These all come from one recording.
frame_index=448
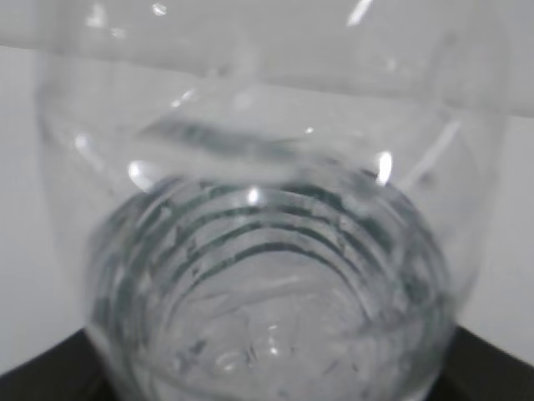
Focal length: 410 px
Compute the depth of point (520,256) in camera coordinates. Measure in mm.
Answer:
257 millimetres
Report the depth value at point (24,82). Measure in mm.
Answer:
410 millimetres
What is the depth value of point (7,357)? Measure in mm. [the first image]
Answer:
187 millimetres
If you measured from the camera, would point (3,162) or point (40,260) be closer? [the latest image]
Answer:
Point (40,260)
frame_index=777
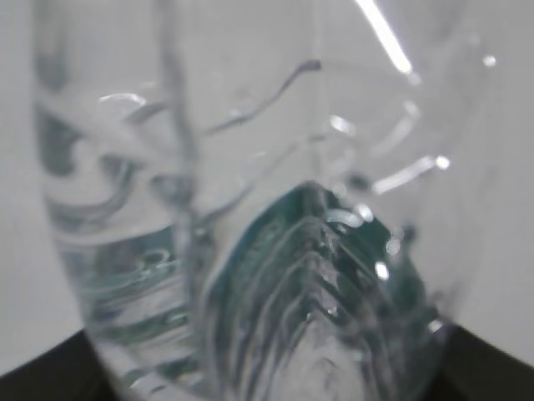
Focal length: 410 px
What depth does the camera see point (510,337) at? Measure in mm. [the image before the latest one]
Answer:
210 millimetres
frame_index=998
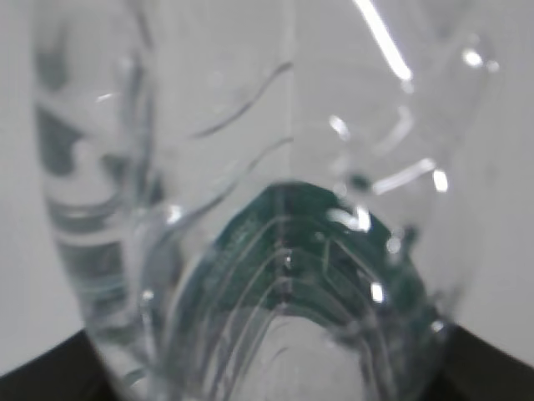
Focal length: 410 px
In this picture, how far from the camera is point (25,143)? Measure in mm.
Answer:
273 millimetres
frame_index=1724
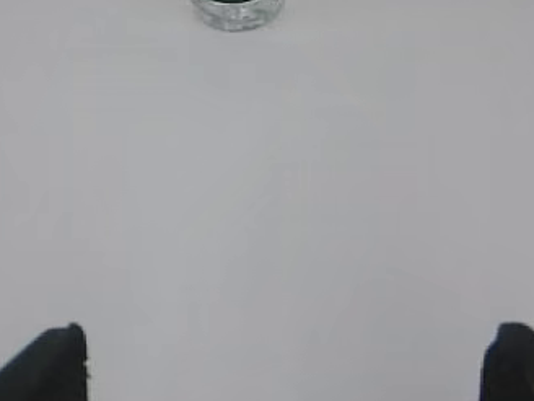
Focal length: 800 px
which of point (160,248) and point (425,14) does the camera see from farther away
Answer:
Point (425,14)
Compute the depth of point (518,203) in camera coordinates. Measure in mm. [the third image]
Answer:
283 millimetres
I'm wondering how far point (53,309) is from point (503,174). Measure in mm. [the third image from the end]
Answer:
323 millimetres
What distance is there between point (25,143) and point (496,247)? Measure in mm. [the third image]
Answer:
327 millimetres
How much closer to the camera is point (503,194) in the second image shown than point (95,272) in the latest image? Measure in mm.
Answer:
116 millimetres
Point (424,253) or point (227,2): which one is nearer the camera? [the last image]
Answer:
Point (424,253)
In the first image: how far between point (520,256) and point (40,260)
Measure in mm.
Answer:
287 millimetres
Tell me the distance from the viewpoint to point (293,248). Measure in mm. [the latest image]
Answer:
402 millimetres
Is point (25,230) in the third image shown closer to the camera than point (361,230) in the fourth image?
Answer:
Yes
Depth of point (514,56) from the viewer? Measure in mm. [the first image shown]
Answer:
397 millimetres
